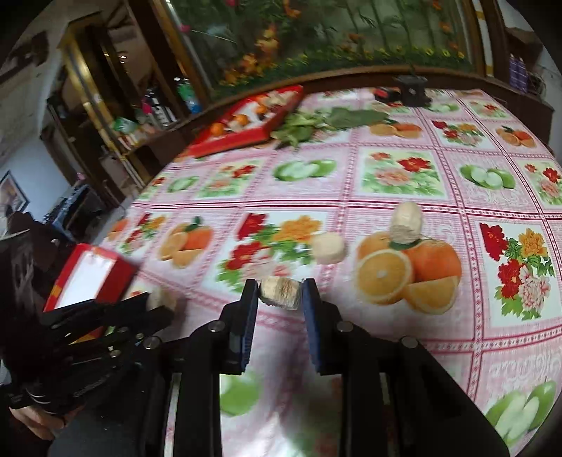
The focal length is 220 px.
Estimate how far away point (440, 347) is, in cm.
9.1
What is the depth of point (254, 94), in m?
1.075
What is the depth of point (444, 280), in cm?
11.8
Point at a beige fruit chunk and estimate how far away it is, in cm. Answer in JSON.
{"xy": [281, 293], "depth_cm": 11.5}
